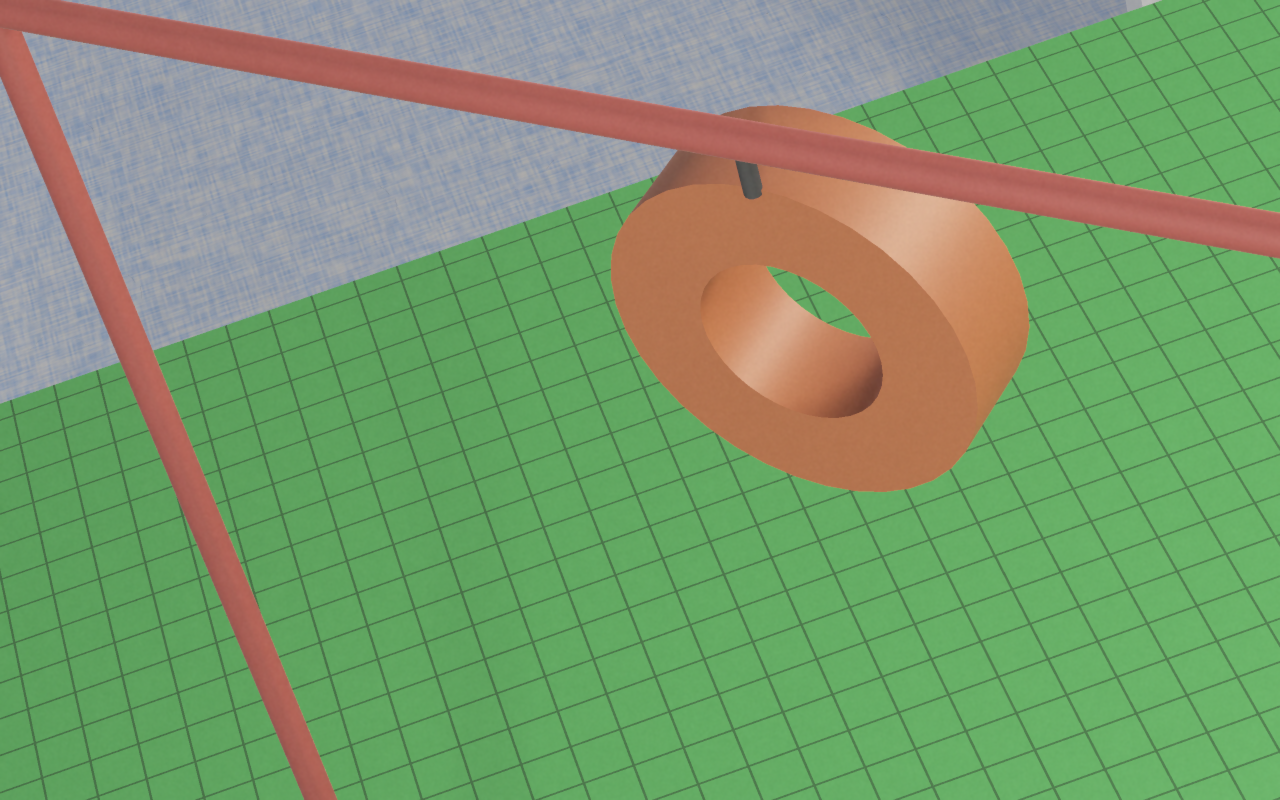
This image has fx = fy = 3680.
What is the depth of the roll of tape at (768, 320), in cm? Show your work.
Real size ≈ 6.6 cm
Opposite edges: (614, 293), (1017, 365)
Size in pixels = √((1017 - 614)² + (365 - 293)²) = 409 px
Distance from the camera = focal length × real size / size in pixels = 3680 × 6.6 / 409 = 59.4 cm
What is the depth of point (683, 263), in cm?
57.5
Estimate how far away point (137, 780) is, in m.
1.08
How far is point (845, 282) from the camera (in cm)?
55.9
